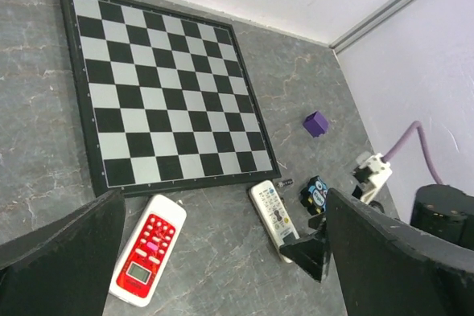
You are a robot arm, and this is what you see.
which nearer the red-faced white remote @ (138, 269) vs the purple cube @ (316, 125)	red-faced white remote
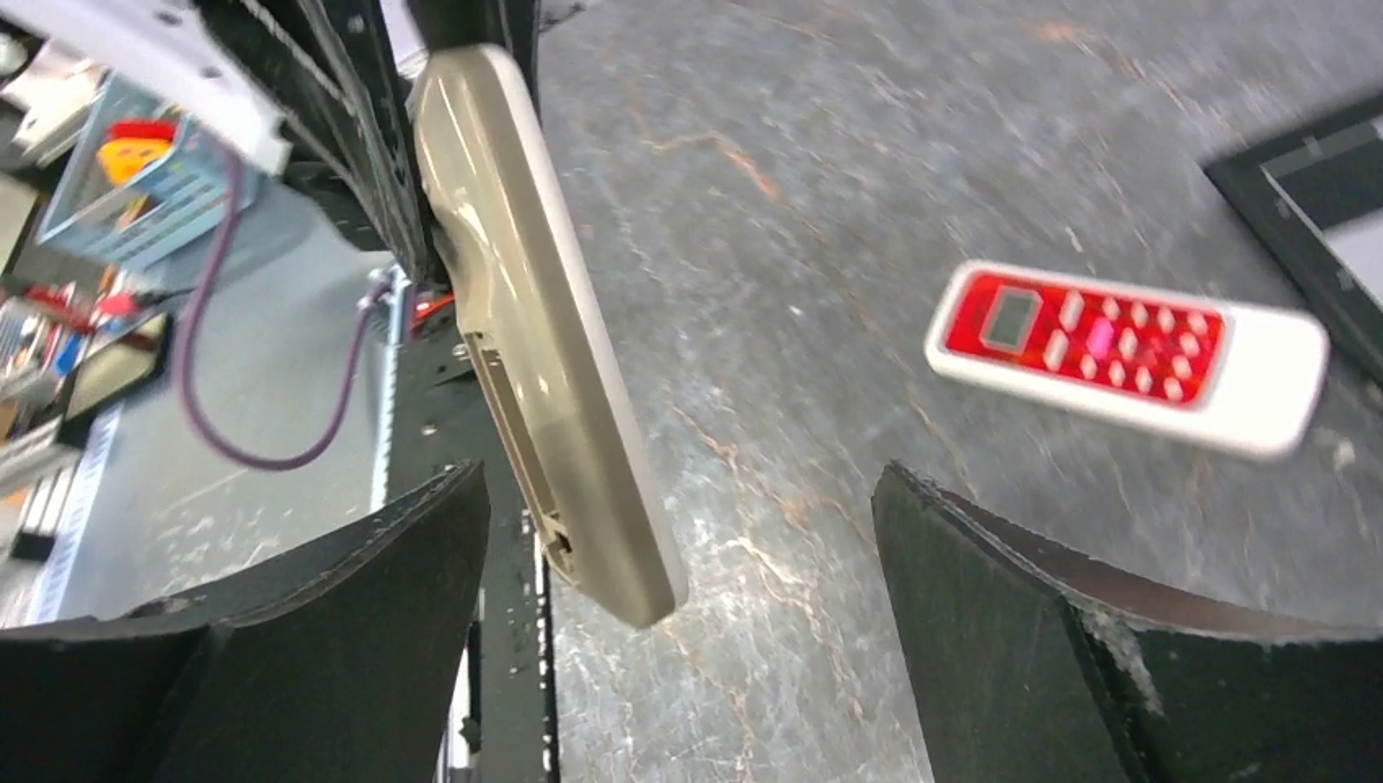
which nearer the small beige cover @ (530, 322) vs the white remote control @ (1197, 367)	small beige cover
